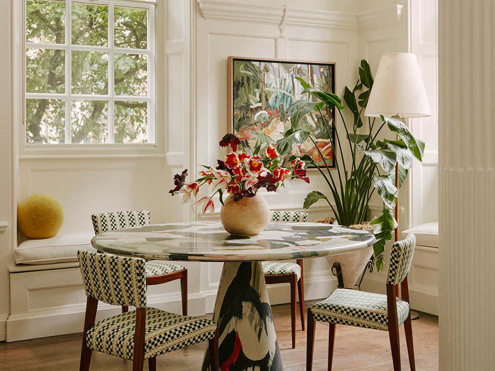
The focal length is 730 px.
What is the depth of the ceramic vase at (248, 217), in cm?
388.3
